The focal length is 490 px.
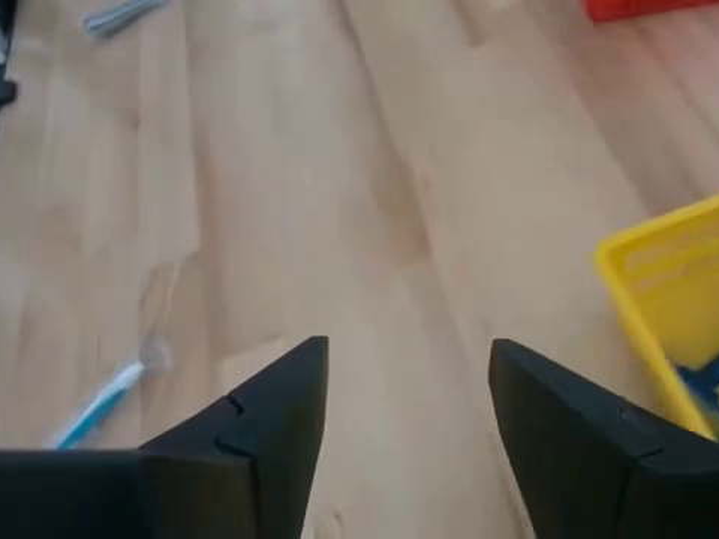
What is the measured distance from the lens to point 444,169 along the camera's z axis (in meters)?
0.286

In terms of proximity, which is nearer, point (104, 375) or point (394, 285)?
point (394, 285)

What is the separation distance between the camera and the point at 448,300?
25.2 centimetres

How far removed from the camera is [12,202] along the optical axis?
39.0 cm

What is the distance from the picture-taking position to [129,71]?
42.0 centimetres

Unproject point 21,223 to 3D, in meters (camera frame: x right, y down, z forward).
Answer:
(-0.258, -0.035, 0.376)

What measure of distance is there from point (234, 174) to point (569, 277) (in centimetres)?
22.3

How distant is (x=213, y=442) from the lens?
2.40 inches

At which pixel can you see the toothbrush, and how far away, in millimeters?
(108,403), 279 millimeters

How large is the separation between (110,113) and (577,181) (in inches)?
14.28

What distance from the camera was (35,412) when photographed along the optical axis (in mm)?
298

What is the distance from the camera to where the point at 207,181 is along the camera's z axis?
0.338 meters

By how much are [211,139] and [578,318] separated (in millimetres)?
272

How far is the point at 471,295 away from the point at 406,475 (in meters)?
0.093

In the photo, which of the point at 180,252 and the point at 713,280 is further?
the point at 180,252

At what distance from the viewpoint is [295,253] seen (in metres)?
0.292

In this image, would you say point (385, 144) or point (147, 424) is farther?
point (385, 144)

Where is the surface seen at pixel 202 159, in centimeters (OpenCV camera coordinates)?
(-11.1, -7.8, 34.9)
